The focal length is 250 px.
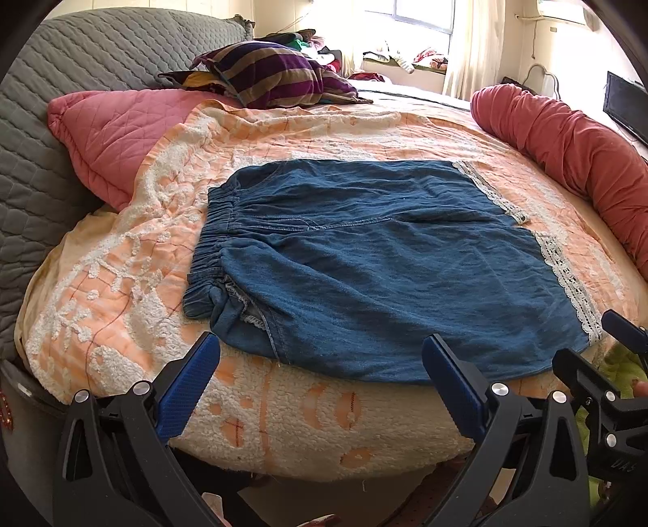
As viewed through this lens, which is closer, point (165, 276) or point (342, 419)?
point (342, 419)

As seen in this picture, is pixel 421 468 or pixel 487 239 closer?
pixel 421 468

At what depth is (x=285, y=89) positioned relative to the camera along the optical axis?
0.58 metres

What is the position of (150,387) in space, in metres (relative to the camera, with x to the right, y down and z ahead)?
(-0.057, 0.040, 0.062)

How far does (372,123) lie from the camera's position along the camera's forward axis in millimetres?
558

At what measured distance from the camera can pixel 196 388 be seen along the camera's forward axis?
0.08m

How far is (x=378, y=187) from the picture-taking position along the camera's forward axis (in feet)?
1.14

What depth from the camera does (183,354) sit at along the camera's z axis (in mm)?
164

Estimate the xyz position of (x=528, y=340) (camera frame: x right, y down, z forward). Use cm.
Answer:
(19.1, 6.8, 16.4)

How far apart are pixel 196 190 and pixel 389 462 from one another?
0.42m

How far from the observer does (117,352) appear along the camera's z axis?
152 mm

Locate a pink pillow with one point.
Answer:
[114,134]

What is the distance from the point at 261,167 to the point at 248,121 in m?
0.25

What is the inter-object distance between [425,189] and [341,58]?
2.47 metres

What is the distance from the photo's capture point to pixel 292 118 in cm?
51.6

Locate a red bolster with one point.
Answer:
[575, 150]

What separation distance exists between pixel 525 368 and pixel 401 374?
0.404ft

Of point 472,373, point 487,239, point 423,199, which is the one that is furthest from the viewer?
point 423,199

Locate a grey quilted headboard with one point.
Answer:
[30, 145]

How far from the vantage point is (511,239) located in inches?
10.48
